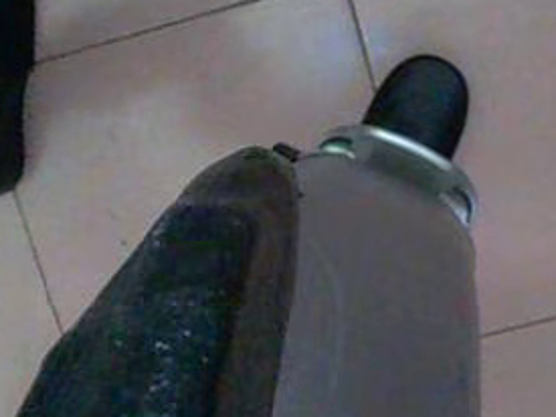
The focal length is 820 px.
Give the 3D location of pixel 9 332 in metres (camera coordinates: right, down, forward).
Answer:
(-0.221, 0.102, 0.714)

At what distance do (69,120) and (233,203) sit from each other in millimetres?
611

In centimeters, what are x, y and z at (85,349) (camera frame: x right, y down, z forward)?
(-1.5, 1.1, 6.7)

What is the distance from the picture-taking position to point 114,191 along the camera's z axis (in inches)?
26.42

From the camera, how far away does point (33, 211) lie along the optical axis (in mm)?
683

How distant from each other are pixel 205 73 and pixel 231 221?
0.580 m

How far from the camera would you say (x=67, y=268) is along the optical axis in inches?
27.12

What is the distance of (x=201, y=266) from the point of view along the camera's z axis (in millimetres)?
70

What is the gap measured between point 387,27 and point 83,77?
0.799 ft

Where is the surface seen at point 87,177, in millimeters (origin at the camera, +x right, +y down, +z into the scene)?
(-150, -27, 671)

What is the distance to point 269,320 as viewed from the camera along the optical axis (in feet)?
0.249

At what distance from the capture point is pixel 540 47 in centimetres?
59.1

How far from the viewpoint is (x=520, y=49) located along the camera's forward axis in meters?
0.594

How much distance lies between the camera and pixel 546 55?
592 mm

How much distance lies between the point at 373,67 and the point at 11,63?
283 millimetres

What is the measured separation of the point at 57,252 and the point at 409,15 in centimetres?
34.2

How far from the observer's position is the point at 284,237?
0.279 ft
